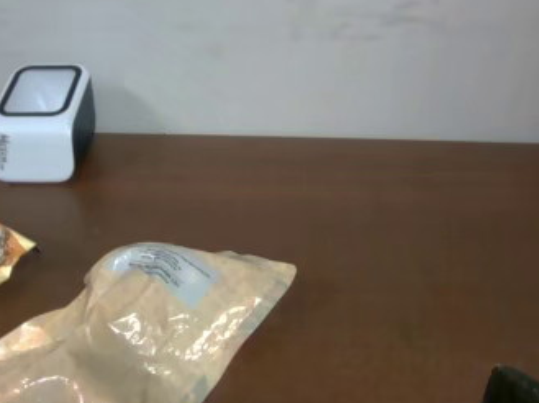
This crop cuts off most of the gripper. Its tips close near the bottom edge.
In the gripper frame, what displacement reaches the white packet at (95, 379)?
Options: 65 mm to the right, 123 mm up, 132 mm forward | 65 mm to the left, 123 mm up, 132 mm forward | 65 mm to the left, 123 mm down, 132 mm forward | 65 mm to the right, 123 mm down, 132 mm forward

65 mm to the left, 123 mm down, 132 mm forward

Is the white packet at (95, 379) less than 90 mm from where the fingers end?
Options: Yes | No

No

